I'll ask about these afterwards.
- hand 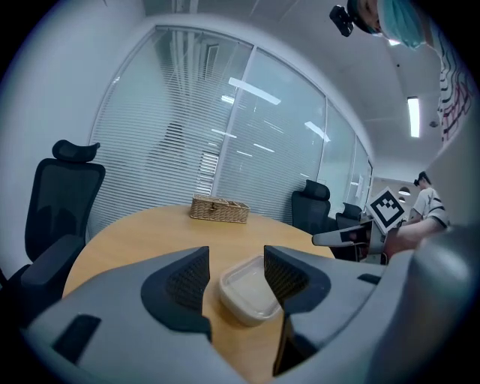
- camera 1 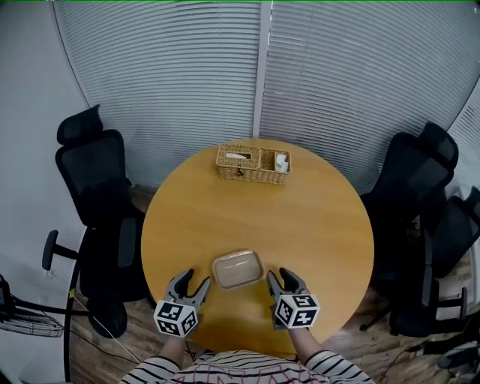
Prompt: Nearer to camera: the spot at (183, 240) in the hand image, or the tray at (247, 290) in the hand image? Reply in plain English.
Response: The tray at (247, 290) in the hand image is nearer.

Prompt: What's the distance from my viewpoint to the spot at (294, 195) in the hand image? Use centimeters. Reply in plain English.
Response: Looks like 106.4 cm.

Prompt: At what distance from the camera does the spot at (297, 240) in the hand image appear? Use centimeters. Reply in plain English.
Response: 53.7 cm or so.

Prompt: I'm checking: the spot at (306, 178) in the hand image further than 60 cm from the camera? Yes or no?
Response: Yes.

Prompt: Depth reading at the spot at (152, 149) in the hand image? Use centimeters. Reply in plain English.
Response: 64.5 cm or so.

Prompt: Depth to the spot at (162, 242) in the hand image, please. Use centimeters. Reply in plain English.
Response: 28.3 cm or so.

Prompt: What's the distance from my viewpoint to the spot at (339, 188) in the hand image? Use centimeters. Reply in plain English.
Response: Estimated at 142.9 cm.

